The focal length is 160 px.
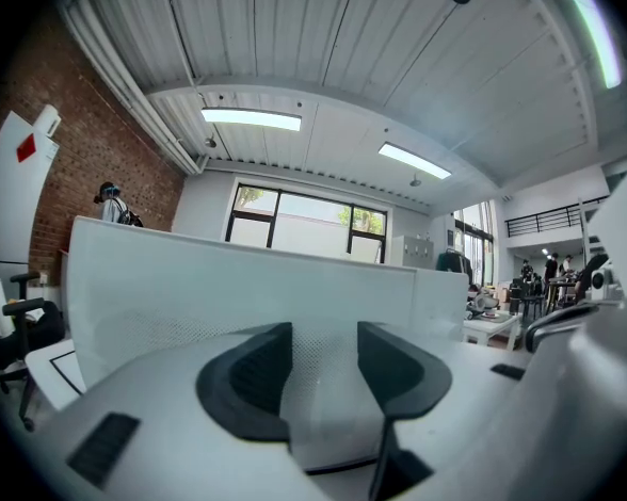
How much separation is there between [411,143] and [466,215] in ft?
15.596

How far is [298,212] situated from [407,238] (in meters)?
2.373

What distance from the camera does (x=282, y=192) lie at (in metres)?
3.302

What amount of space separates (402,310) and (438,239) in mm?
4862

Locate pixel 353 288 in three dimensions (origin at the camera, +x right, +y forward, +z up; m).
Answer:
(0.032, 0.125, -0.031)

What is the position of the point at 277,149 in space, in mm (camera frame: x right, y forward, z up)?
(-630, 2452, 1715)

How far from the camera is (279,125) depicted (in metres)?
1.518

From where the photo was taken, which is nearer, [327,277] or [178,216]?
[327,277]

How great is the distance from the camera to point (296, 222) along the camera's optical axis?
10.945 ft

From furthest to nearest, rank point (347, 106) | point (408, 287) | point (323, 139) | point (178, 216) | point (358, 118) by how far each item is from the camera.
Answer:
point (178, 216), point (323, 139), point (358, 118), point (347, 106), point (408, 287)

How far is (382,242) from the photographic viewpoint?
368.4 centimetres

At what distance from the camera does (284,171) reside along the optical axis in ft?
9.826

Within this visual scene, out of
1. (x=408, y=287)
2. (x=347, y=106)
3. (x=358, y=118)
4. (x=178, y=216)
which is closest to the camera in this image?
(x=408, y=287)

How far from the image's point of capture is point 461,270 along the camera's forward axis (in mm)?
3051

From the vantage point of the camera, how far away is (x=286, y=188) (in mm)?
3235

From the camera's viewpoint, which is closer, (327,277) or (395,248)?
(327,277)

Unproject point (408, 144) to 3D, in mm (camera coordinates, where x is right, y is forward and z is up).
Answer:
(1364, 1834, 1543)

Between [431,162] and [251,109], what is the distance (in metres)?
2.270

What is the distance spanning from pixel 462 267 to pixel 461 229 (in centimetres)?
191.4

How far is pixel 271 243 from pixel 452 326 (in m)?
3.221

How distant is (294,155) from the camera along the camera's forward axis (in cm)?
257.6

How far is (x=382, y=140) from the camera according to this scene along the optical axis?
1.901 meters

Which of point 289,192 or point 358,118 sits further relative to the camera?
point 289,192
